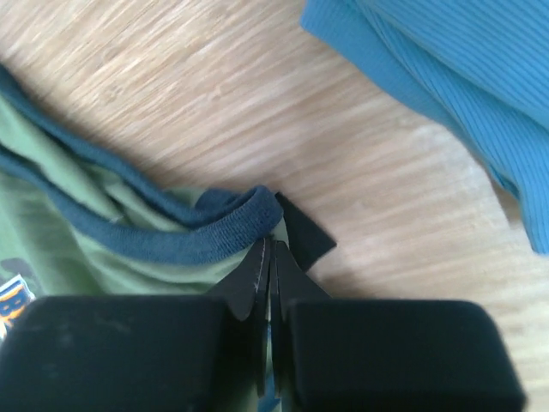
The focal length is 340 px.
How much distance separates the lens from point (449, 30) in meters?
0.09

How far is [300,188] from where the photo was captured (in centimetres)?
15.6

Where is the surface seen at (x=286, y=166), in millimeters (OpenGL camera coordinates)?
(5, 18, -153)

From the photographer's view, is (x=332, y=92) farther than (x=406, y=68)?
Yes

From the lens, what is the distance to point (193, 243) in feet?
0.51

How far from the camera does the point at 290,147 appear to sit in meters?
0.15

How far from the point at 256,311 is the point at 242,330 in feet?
0.09

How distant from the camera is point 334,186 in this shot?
15.1 centimetres

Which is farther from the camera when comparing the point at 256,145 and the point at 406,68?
the point at 256,145

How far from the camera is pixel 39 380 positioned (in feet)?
0.10

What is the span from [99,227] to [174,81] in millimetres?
84

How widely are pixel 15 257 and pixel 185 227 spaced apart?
15.4 cm

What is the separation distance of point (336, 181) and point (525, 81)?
7.6 centimetres

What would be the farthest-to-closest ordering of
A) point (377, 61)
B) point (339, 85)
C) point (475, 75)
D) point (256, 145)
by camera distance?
point (256, 145)
point (339, 85)
point (377, 61)
point (475, 75)

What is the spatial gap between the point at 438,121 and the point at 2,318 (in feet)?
1.10

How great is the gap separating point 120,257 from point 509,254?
0.18 meters

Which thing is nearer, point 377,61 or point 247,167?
point 377,61

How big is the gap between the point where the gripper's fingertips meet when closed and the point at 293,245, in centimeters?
2.0

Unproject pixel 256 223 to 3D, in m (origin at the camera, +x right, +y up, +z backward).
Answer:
(-0.008, -0.008, -0.147)

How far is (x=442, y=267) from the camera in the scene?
152 mm

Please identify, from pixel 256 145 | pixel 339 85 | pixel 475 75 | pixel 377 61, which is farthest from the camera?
pixel 256 145

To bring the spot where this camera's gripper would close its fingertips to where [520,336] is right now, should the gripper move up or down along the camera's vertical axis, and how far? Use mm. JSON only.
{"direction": "down", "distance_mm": 43}

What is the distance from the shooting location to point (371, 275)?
0.16 metres

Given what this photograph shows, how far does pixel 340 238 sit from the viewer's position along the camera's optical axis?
0.527ft

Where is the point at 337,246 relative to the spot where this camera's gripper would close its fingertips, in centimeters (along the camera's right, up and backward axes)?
(3.3, -0.2, -1.4)

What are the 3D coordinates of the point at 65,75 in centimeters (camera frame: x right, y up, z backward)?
(-10.5, 6.5, -16.6)

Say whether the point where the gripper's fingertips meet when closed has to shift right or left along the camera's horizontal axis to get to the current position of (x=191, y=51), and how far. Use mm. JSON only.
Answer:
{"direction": "left", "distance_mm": 33}
